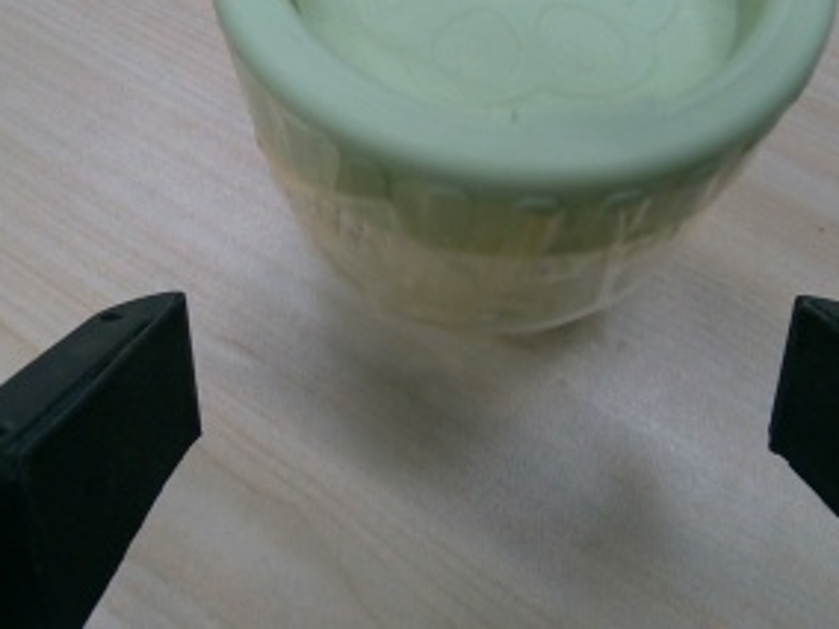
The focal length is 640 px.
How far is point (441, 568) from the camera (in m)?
0.12
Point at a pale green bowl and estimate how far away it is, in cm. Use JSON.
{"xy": [488, 208], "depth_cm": 7.0}
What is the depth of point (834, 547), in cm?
12.2
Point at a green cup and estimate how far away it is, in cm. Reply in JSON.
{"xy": [524, 78], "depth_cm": 8.2}
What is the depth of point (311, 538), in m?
0.12
